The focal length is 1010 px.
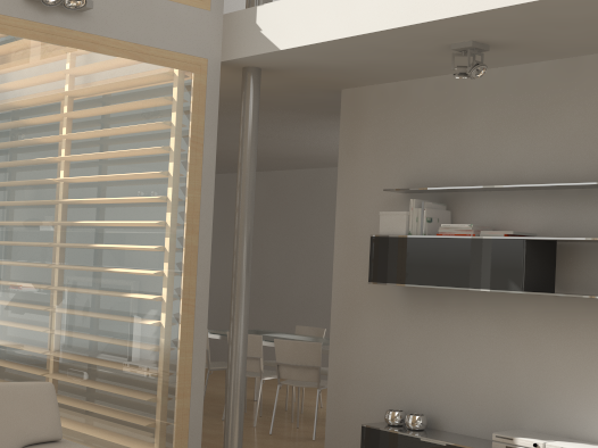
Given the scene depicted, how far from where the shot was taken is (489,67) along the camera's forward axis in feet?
20.1

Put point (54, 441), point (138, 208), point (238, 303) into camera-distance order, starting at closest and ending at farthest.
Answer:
1. point (54, 441)
2. point (138, 208)
3. point (238, 303)

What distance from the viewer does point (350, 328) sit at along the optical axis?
6.91m

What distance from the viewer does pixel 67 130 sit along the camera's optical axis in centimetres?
567

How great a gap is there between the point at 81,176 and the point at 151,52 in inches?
34.8

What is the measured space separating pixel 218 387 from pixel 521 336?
630 cm

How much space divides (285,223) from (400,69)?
7.14 meters

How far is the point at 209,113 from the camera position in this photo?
631 centimetres

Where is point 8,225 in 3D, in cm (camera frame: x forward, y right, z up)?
(544, -155, -1)

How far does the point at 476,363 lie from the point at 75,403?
7.79 ft

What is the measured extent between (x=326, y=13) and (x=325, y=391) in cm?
675

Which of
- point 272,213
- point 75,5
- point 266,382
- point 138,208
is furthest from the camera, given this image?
point 272,213

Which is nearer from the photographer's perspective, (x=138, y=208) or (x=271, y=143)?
(x=138, y=208)

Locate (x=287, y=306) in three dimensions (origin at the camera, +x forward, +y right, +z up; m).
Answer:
(13.24, -0.16, -1.08)

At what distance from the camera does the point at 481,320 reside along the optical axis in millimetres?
6068

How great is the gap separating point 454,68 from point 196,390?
2.50 m

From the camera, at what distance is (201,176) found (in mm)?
6276

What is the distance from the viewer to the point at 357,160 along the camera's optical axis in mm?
6963

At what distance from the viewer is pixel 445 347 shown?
6.27 m

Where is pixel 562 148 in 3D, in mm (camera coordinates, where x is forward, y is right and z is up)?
(5717, 1500, 431)

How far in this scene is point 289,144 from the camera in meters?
10.6

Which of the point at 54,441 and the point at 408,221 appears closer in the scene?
the point at 54,441

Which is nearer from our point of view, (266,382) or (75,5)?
(75,5)
